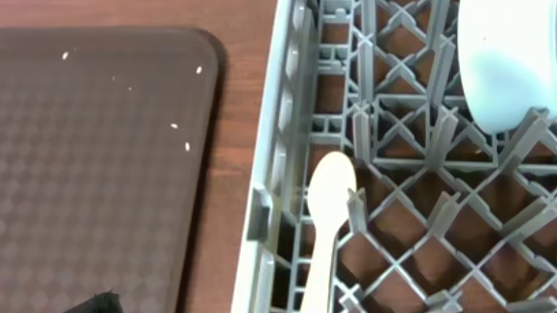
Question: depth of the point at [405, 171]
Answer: 33.0 centimetres

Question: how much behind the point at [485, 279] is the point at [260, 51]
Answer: 13.7 centimetres

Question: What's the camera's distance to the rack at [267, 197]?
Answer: 25.9 centimetres

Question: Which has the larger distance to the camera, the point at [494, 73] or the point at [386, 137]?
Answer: the point at [386, 137]

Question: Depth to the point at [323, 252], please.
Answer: 29.7 centimetres

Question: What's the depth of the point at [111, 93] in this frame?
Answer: 42.0 centimetres

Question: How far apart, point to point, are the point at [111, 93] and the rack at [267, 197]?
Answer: 22.9 centimetres

